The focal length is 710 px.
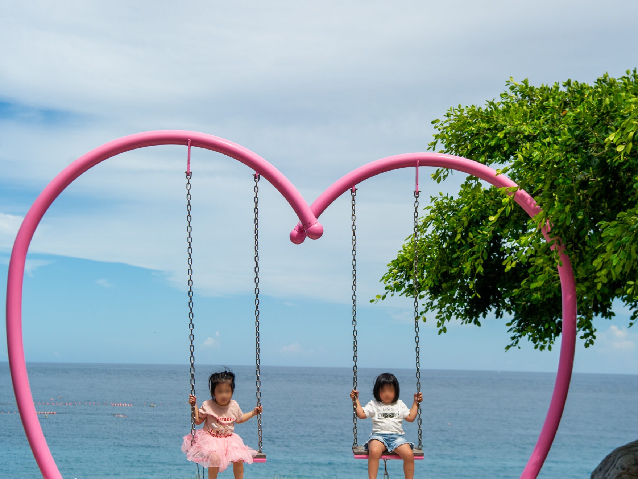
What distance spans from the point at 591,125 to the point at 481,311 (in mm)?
5619

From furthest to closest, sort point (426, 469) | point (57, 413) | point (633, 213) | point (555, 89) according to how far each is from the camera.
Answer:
1. point (57, 413)
2. point (426, 469)
3. point (555, 89)
4. point (633, 213)

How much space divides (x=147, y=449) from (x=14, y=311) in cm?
3139

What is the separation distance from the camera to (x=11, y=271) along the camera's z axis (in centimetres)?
765

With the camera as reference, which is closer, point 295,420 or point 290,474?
point 290,474

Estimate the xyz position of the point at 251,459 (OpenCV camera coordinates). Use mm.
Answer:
(-702, 2283, 7444)

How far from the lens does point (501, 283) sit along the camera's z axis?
12.8 meters

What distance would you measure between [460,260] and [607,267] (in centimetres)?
531

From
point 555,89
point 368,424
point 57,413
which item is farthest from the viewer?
point 57,413

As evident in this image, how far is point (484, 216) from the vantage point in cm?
1235

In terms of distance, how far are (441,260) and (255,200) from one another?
5.89 metres

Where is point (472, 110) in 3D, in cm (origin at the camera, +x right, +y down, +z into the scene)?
(281, -237, 1308)

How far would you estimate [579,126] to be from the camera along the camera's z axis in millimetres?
8443

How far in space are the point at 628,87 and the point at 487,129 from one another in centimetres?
355

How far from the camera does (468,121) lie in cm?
1304

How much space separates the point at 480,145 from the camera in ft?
41.8

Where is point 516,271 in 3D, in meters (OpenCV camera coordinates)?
(3.47, 0.57, 12.70)

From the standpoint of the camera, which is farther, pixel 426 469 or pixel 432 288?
pixel 426 469

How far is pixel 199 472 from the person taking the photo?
8.50 metres

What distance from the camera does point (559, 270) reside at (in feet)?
27.9

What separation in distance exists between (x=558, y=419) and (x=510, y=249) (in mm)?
4286

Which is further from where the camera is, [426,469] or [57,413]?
[57,413]

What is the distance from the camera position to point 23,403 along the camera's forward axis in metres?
7.58
